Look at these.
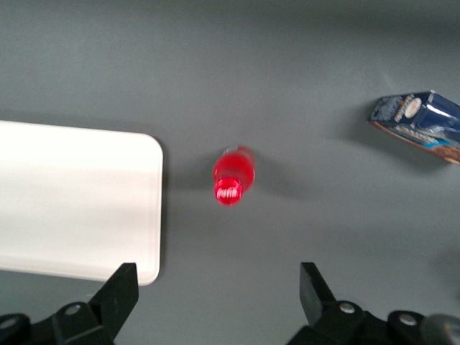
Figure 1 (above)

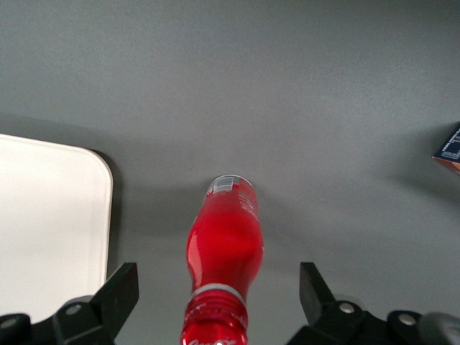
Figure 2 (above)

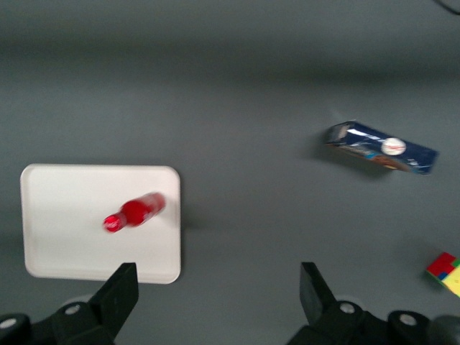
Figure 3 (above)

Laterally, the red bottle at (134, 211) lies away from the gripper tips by seventeen centimetres left.
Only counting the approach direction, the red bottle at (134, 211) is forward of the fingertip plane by thirty-three centimetres.
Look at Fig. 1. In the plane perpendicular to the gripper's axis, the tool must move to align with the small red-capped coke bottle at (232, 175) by one centimetre right and three centimetres up.
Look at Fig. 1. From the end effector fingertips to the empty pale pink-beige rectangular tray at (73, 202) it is forty-two centimetres.
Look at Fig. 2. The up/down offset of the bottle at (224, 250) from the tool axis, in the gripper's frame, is one centimetre up.
